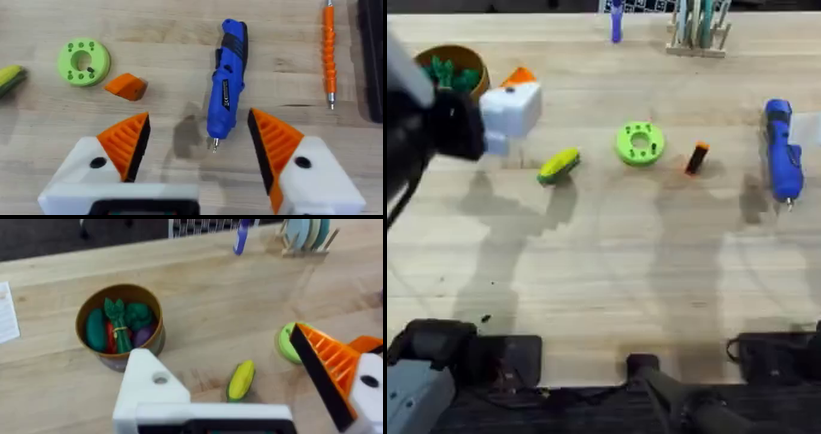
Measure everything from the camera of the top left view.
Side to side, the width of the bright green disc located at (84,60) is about 9.2 cm.
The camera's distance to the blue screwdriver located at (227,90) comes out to 35.0 cm.
